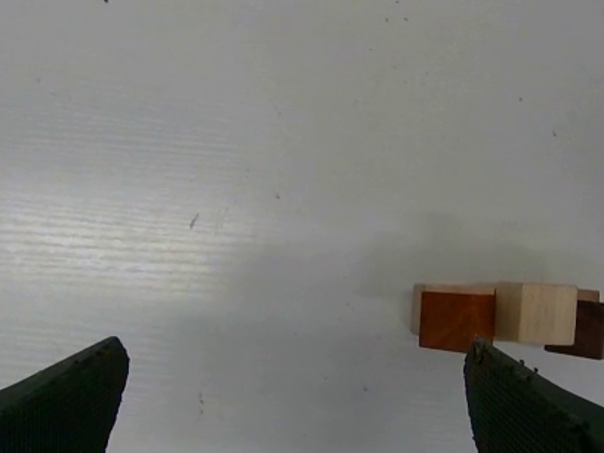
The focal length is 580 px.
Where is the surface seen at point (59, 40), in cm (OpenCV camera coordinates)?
(-13.5, -10.3, 33.6)

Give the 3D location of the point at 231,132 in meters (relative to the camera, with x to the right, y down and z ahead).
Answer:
(-0.040, -0.053, 0.342)

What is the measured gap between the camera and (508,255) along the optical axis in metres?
0.35

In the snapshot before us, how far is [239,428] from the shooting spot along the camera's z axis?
0.33 metres

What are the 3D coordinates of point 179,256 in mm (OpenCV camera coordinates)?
(-70, 18, 334)

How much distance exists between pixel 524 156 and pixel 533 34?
76 millimetres

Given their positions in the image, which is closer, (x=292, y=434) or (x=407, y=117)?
(x=292, y=434)

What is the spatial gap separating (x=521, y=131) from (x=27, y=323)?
0.31 m

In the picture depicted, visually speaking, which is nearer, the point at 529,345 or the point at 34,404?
the point at 34,404

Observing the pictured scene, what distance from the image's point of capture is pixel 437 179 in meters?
0.35

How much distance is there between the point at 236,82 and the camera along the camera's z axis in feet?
1.13

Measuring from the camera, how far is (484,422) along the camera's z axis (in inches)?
5.01

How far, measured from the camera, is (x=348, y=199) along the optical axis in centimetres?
34.7

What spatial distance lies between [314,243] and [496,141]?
129 mm

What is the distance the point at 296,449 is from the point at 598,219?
0.23 metres

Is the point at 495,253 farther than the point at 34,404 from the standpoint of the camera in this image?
Yes

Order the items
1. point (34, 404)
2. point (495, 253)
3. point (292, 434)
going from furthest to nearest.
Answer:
point (495, 253) > point (292, 434) > point (34, 404)

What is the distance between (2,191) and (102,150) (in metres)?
0.06

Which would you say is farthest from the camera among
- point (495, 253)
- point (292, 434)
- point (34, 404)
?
point (495, 253)

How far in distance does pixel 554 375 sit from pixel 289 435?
0.554ft

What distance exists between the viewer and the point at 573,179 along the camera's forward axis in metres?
0.36

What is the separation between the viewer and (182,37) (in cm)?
34.4

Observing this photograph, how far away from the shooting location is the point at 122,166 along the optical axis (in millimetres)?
334
